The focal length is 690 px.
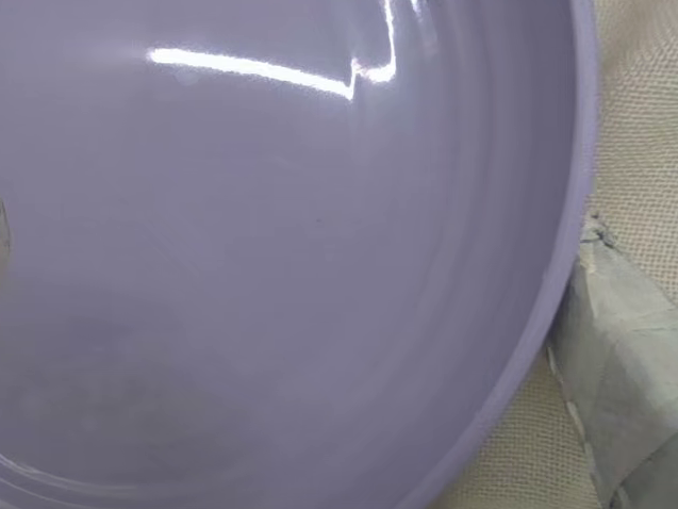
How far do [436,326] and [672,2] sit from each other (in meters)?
0.062

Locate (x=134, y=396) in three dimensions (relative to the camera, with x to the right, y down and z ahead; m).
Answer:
(-0.039, 0.027, 0.128)

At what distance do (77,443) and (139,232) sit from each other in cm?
4.3

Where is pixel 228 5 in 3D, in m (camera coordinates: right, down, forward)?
(-0.021, -0.047, 0.128)

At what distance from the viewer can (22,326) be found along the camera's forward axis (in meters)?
0.132

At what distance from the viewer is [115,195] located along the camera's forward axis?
131mm

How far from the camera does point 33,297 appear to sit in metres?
0.132

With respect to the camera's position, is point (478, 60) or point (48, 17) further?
point (48, 17)

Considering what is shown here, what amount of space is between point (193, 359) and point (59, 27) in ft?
0.244

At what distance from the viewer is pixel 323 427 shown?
12.1 centimetres

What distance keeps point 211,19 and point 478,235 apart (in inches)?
2.50

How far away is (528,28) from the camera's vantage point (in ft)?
0.354

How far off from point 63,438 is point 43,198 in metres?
0.049

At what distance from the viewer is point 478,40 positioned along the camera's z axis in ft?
0.377

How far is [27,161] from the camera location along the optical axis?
0.136 metres

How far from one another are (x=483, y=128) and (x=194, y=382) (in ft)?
0.220

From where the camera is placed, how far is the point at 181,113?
130mm

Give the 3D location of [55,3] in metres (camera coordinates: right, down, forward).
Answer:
(-0.059, -0.053, 0.136)

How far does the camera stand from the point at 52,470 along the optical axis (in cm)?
12.8
